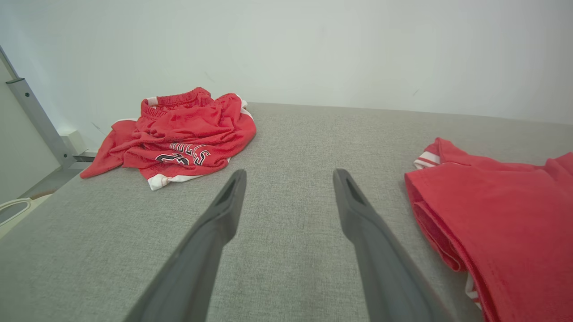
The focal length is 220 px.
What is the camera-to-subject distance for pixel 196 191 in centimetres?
23.9

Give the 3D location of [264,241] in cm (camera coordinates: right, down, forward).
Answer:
(-2.1, 6.6, 19.4)

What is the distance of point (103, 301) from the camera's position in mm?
160

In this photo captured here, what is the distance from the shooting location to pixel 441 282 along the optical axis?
0.538 ft

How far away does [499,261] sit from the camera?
149mm

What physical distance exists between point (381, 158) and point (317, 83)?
384mm

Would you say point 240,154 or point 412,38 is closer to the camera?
point 240,154

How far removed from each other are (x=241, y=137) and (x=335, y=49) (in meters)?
0.406

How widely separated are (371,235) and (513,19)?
73.9cm

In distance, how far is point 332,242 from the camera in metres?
0.192

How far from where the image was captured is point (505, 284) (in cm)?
13.9

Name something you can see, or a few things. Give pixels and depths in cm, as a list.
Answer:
- folded red garment [506,210]: 18.2 cm

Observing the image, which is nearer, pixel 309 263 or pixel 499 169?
pixel 309 263

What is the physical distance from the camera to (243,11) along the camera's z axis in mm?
516

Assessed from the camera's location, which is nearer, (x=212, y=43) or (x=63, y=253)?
(x=63, y=253)

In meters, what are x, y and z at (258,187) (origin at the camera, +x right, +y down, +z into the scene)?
(-0.033, 0.020, 0.242)

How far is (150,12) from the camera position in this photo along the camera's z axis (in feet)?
1.749

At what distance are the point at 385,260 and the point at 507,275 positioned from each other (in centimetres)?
15.7
